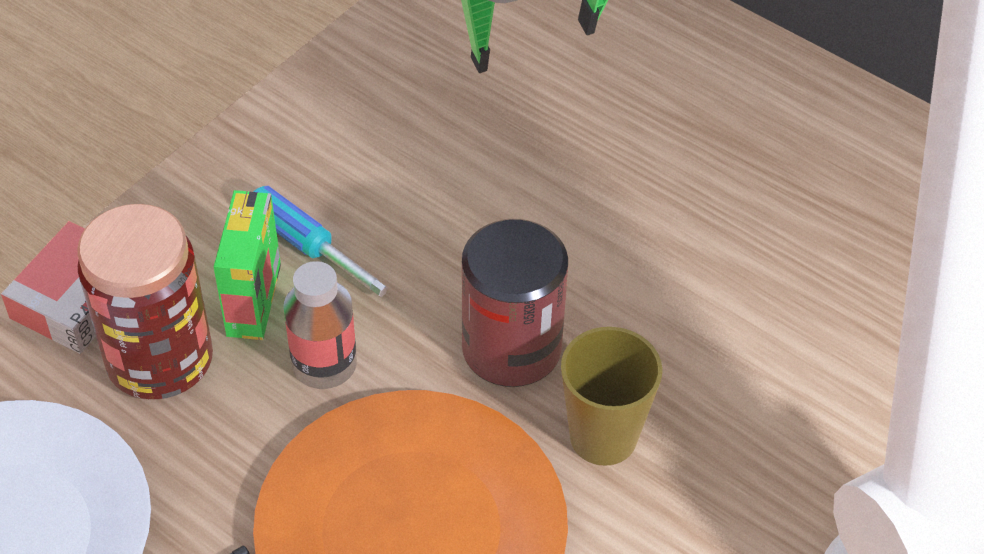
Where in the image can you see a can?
(513, 301)

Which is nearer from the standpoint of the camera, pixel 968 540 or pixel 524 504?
pixel 968 540

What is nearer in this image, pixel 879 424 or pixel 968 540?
pixel 968 540

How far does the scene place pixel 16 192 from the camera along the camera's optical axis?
89.15 inches

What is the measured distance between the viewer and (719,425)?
1230 millimetres

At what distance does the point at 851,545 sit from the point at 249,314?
0.463 metres

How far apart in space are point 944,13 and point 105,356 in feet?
2.179

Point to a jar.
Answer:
(145,301)

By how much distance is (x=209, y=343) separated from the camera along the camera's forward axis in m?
1.242

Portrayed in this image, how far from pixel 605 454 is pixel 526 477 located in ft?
0.188

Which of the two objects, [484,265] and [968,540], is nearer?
[968,540]

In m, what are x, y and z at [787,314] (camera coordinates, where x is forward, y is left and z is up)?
(1.292, -0.223, -0.028)

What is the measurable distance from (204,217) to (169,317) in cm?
19.3

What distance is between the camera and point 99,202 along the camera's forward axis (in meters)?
2.256

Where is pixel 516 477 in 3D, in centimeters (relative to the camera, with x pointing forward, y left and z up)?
(118.9, -1.7, -13.9)

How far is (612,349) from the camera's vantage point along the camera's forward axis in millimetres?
1187

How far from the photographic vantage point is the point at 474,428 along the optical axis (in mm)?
1212

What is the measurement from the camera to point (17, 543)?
1160 millimetres

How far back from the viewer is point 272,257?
4.187ft
